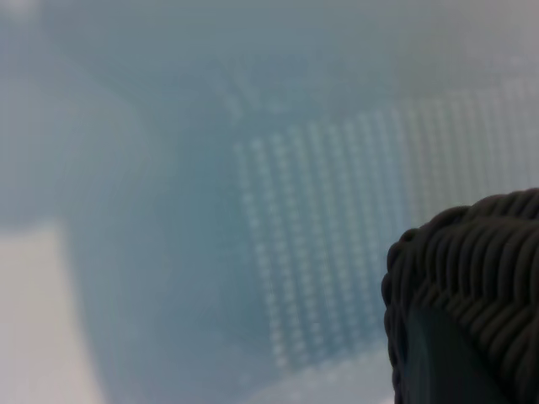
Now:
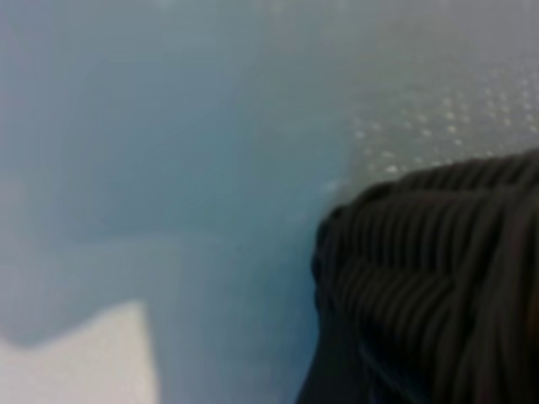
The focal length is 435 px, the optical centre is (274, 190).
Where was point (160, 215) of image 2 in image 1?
[219, 130]
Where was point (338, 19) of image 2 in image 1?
[319, 38]
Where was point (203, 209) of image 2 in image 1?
[242, 131]
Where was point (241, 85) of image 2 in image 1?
[265, 67]
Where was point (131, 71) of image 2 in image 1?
[210, 53]
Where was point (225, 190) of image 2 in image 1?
[254, 123]
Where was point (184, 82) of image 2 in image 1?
[235, 62]
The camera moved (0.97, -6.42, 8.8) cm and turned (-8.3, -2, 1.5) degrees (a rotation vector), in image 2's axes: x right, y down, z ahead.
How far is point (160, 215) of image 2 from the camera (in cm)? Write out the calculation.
Match in image 1: (219, 130)
Lens distortion: small
With the camera's turn undone = (219, 130) rotated by (8.3, 2, -1.5) degrees = (230, 66)
Shift in y = 66 - 215 = -149 px
Pixels from centre = 66 - 190 = -124 px
Depth = (focal length * move down - pixels from centre * move ahead) / shift = (435 * (-6.42) - (-124) * 8.8) / (-149) = (-2792.7 - (-1091.2)) / (-149) = -1701.5 / (-149) = 11.4 cm
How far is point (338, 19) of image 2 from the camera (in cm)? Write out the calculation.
Match in image 1: (319, 38)
Lens distortion: small
With the camera's turn undone = (319, 38) rotated by (8.3, 2, -1.5) degrees = (333, -39)
Shift in y = -39 - 19 = -58 px
Pixels from centre = -39 - 190 = -229 px
Depth = (focal length * move down - pixels from centre * move ahead) / shift = (435 * (-6.42) - (-229) * 8.8) / (-58) = (-2792.7 - (-2015.2)) / (-58) = -777.5 / (-58) = 13.4 cm
